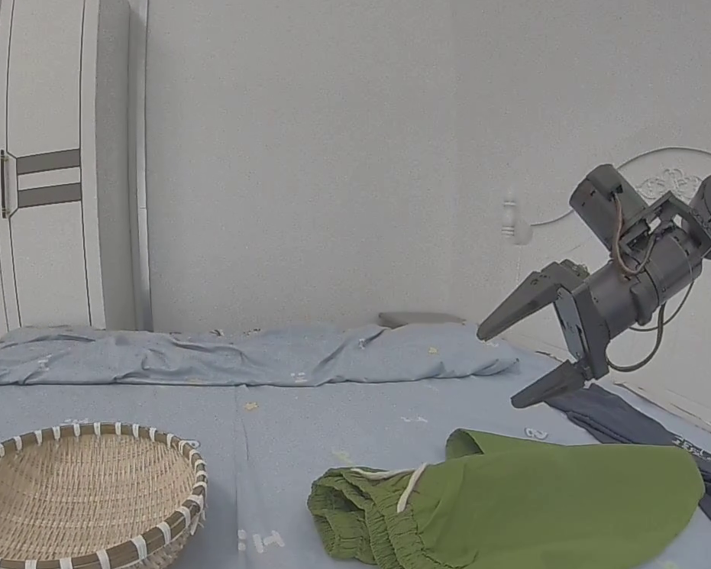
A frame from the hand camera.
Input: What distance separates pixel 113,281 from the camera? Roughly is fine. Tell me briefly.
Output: Its depth is about 133 centimeters.
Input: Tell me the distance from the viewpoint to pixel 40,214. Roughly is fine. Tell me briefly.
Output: That's 111 centimeters.
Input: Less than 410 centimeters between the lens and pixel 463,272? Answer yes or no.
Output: Yes
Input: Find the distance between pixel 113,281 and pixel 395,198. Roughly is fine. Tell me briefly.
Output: Roughly 138 centimeters in a straight line.
